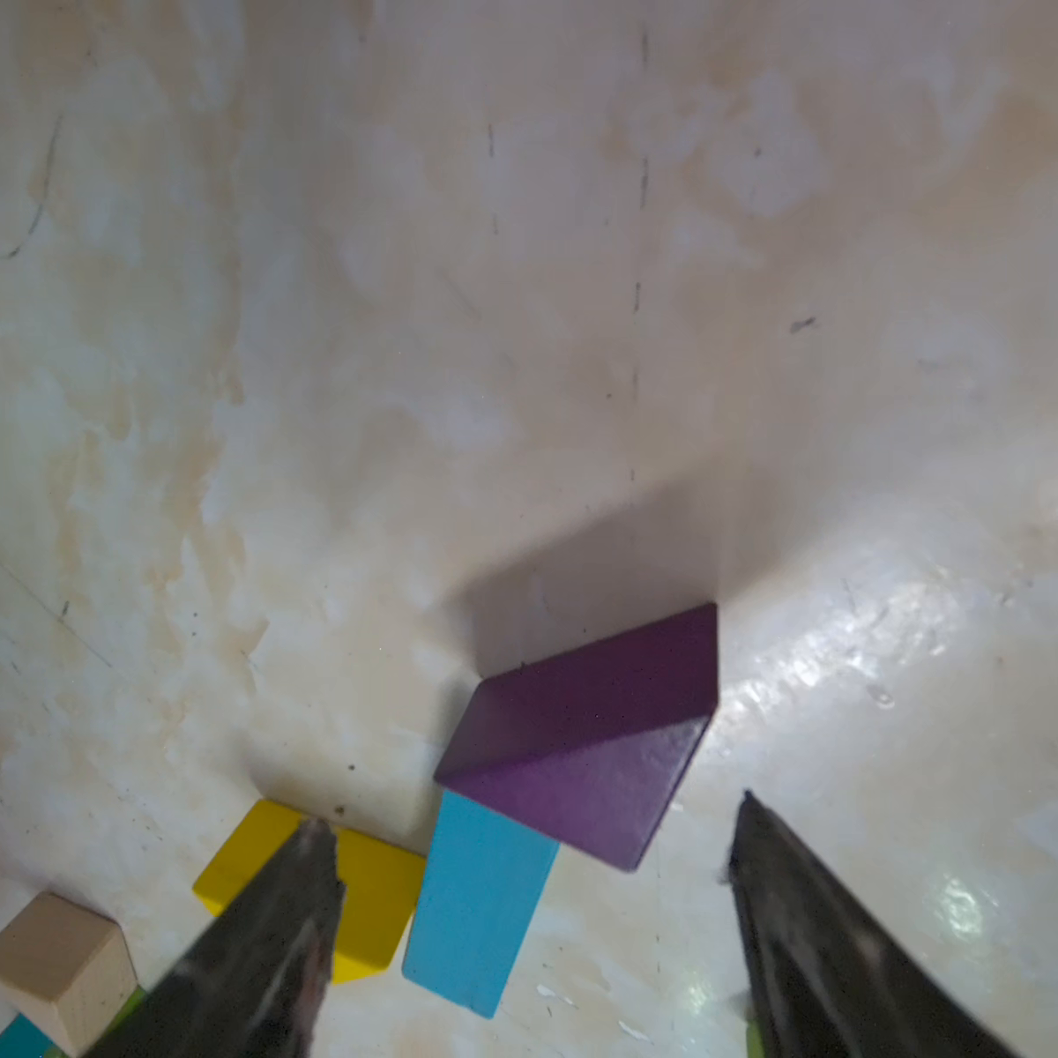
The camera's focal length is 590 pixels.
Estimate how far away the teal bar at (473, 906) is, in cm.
15.0
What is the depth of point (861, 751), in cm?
12.3
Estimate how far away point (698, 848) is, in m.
0.145
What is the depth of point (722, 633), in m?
0.122
